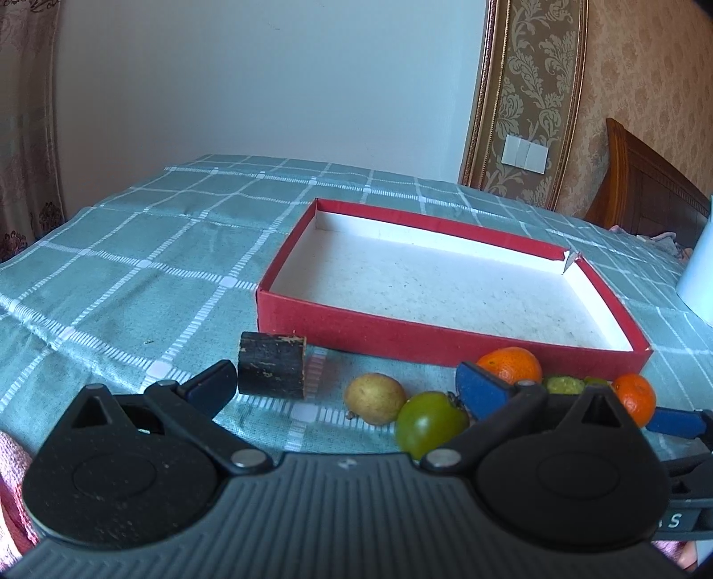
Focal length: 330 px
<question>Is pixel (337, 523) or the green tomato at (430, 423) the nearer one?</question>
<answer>Pixel (337, 523)</answer>
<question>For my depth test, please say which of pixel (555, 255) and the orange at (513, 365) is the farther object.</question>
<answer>Pixel (555, 255)</answer>
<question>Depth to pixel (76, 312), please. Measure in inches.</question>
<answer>7.5 in</answer>
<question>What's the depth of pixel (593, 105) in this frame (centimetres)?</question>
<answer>81.6 cm</answer>
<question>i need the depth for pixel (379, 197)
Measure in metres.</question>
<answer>0.503 m</answer>
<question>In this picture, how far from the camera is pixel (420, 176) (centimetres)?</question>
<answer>88.4 cm</answer>
